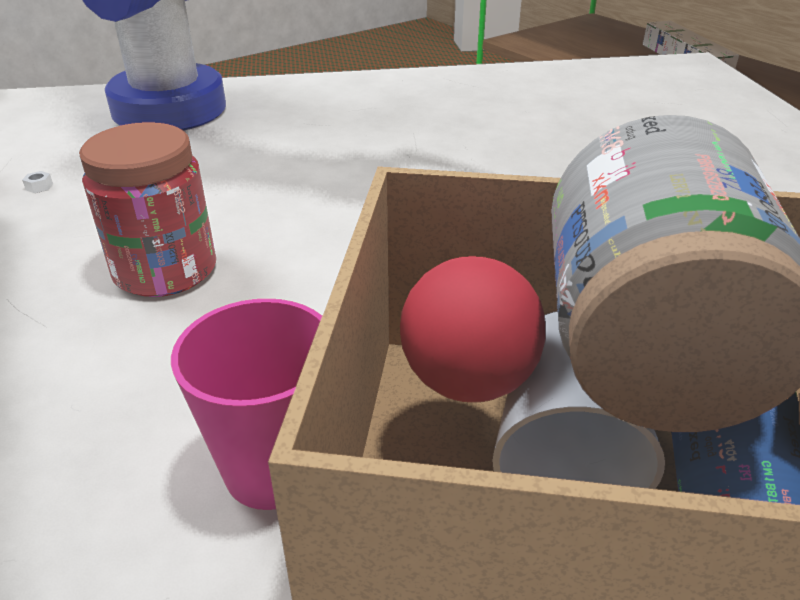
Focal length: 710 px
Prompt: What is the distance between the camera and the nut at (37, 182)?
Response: 59.5 cm.

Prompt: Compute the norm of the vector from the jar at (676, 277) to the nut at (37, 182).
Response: 54.8 cm.

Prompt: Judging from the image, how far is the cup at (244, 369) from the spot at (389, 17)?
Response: 338.9 cm.

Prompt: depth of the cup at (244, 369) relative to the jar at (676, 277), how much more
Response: 13.0 cm.

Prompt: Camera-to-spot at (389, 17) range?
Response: 343.6 cm.

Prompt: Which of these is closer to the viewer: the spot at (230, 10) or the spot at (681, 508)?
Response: The spot at (681, 508).

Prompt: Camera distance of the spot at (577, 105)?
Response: 75.3 cm.

